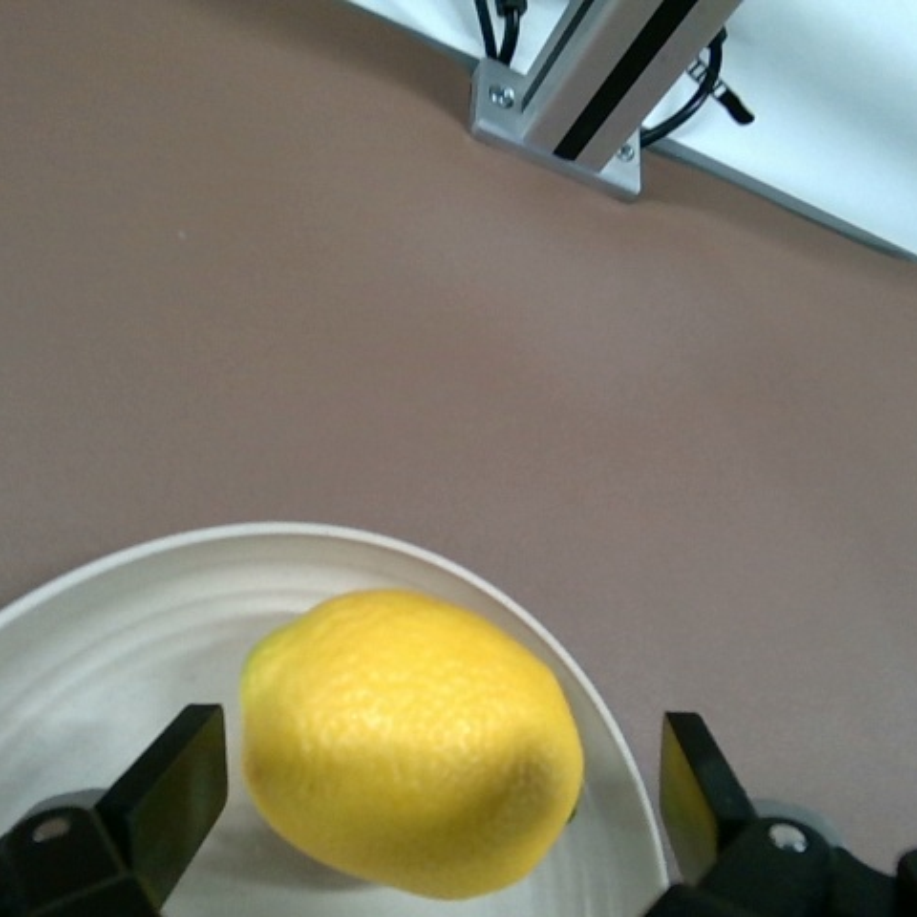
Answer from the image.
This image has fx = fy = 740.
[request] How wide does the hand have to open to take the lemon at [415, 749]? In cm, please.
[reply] 7.4 cm
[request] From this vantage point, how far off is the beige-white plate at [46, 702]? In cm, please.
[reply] 16.2 cm
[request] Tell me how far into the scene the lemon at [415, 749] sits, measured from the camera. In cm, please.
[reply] 14.2 cm
